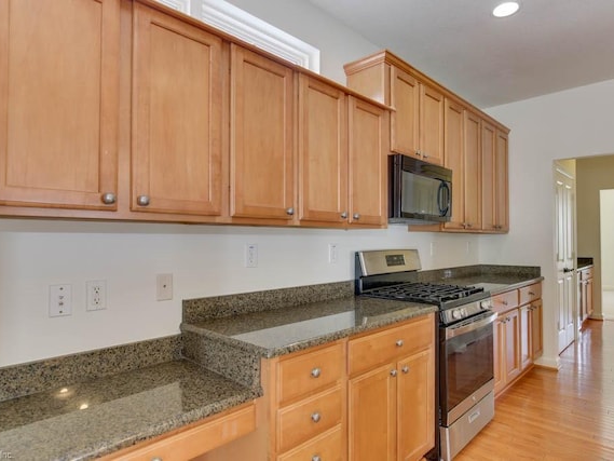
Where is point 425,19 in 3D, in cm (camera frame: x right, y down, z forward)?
(81, -143, 257)

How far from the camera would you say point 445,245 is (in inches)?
148

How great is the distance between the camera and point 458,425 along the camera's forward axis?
2332mm

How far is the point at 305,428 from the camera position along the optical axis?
4.91ft

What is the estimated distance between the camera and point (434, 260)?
359cm

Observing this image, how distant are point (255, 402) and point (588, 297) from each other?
6.30 meters

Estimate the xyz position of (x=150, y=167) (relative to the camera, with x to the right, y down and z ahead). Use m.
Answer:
(-0.55, -0.22, 1.35)

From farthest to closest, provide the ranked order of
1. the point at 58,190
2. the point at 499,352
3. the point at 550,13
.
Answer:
the point at 499,352
the point at 550,13
the point at 58,190

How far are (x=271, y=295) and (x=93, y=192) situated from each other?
114 cm

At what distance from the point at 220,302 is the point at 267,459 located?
2.49ft

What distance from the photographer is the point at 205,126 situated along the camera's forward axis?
4.94 ft

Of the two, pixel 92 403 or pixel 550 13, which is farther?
pixel 550 13

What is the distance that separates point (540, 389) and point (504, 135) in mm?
2552

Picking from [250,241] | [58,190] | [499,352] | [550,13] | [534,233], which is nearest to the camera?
[58,190]

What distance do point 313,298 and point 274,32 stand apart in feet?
5.25

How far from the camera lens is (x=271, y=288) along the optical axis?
84.9 inches

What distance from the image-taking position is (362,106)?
2245 mm

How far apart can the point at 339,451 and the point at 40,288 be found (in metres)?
1.34

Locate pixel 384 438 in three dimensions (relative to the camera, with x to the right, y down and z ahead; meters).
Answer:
(0.39, 1.04, 1.89)

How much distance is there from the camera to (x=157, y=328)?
5.52 feet

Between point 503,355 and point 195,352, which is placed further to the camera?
point 503,355

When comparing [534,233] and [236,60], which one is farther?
[534,233]

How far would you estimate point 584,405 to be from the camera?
2.94 m
